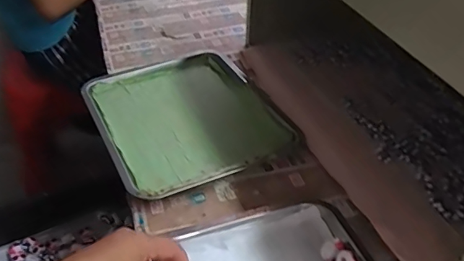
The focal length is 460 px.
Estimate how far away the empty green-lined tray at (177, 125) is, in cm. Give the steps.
Edge pixels: (125, 188), (295, 127)
Physical size: about 28.2 cm
Apparent size = sqrt((295 - 125)^2 + (188 - 127)^2) = 181 px
Depth = focal length * physical size / apparent size = 460 * 28.2 / 181 = 71.7 cm
